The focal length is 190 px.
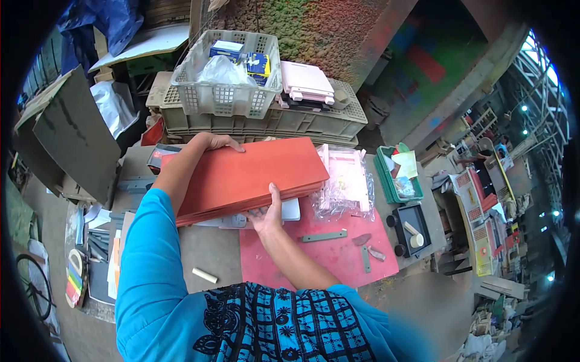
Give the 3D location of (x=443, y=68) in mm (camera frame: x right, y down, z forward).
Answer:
(1571, -1224, 1144)

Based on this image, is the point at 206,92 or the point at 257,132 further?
the point at 257,132

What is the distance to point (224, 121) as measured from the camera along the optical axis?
73.2 cm

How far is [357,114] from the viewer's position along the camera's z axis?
865 mm

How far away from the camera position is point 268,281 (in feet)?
1.663

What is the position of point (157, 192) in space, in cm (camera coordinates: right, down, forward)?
(-21.3, 1.1, 23.7)

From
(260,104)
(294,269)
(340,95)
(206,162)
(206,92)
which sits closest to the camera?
(294,269)

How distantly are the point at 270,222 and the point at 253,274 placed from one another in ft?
0.776

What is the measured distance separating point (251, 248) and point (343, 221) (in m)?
0.352

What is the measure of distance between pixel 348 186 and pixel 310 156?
0.222 meters

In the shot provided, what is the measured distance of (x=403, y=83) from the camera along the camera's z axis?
1575 millimetres

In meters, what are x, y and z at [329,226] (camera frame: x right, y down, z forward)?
(0.134, 0.151, 0.658)

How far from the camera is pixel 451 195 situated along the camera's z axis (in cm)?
150.3

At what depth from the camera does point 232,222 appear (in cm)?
48.5

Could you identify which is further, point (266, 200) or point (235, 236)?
point (235, 236)

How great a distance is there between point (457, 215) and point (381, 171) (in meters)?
1.695

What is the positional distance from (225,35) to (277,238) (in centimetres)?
88.9

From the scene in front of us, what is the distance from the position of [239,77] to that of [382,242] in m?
0.852

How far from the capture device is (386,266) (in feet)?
2.114

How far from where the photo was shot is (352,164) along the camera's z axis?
723mm

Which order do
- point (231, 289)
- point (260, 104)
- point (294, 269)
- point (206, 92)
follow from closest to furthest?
point (231, 289) < point (294, 269) < point (206, 92) < point (260, 104)

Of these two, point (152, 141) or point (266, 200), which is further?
point (152, 141)

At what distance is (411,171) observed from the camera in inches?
30.61
